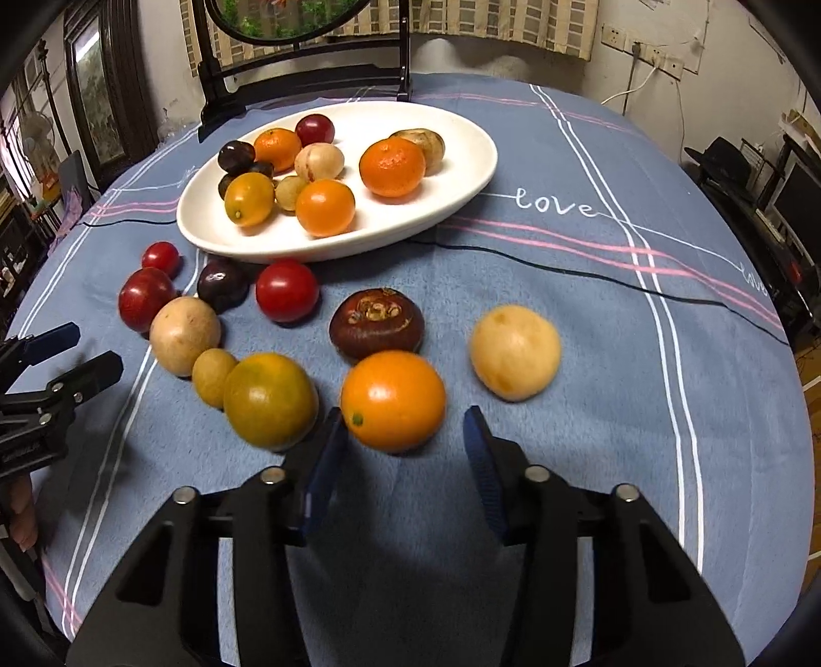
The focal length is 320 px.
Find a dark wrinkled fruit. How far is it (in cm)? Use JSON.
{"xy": [374, 320], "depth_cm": 13.2}
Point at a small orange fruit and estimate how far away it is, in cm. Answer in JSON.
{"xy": [391, 399], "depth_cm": 10.0}
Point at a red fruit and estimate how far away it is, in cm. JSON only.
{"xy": [286, 286], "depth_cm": 14.3}
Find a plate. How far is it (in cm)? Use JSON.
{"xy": [460, 174], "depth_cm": 21.6}
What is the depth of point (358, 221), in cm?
19.5
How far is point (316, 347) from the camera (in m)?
0.151
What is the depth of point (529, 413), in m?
0.127
